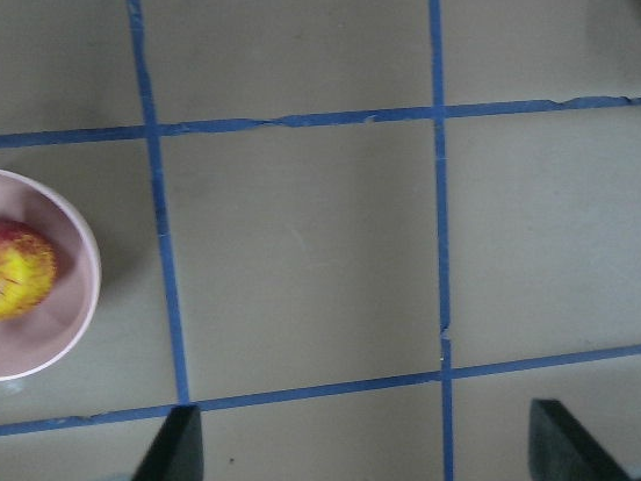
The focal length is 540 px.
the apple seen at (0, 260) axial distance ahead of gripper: 205 mm
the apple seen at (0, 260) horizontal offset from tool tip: Left by 230 mm
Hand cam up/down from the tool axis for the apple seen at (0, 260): Up
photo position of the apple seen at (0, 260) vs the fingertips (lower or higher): Higher
